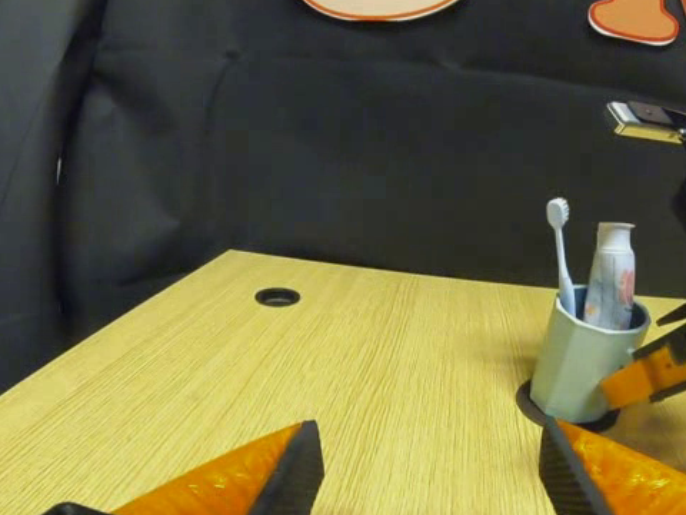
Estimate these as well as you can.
1. how far away is pixel (422, 471) from the camera in this shot
Use inches. Roughly is fine. Tell me briefly.
That's 12 in.
2. Give the depth of pixel (177, 335) relative to the camera. Use inches. Roughly is fine. Tell me briefly.
About 19 in from the camera.
3. Need to know the nearer one: pixel (290, 392) or pixel (299, 173). Tell me briefly.
Going with pixel (290, 392).
4. What distance is there between pixel (177, 335) and pixel (245, 159)? Use inches. Roughly is fine. Tell me briefly.
~13 in
